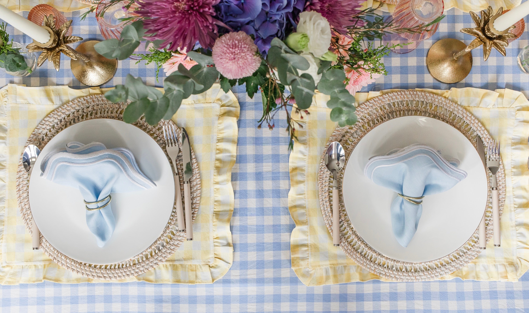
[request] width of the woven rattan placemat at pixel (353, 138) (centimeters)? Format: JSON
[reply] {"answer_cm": 35.7}
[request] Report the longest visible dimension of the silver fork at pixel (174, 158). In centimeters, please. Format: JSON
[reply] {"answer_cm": 20.1}
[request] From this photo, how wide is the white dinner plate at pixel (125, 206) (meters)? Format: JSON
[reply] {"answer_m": 0.266}
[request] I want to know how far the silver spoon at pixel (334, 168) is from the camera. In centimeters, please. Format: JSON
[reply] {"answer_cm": 70.0}
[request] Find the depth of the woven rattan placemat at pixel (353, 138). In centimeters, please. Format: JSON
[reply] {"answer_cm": 71.1}
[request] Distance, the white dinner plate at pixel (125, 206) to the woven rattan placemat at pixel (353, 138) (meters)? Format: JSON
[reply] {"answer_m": 0.443}
